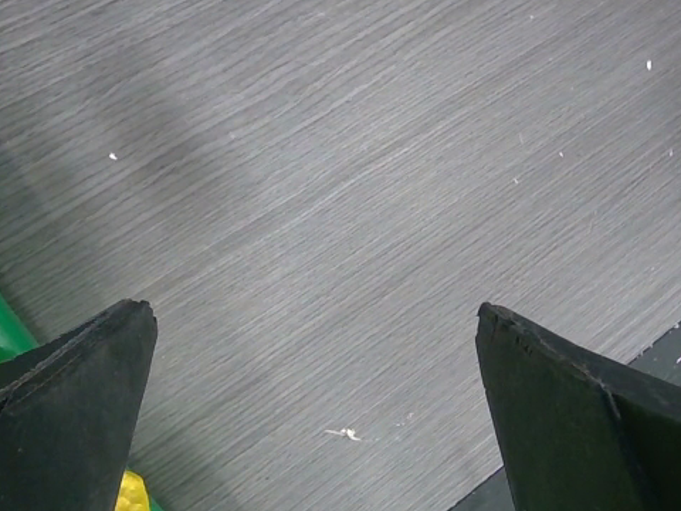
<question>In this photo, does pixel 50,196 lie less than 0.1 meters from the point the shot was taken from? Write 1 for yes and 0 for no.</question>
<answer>0</answer>
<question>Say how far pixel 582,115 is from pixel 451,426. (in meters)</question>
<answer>0.198 meters</answer>
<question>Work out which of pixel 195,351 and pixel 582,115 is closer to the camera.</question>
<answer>Pixel 195,351</answer>
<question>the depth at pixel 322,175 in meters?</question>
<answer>0.261 meters</answer>
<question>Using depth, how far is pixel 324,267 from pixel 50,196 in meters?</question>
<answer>0.125 meters</answer>
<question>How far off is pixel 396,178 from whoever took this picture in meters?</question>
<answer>0.278 meters</answer>
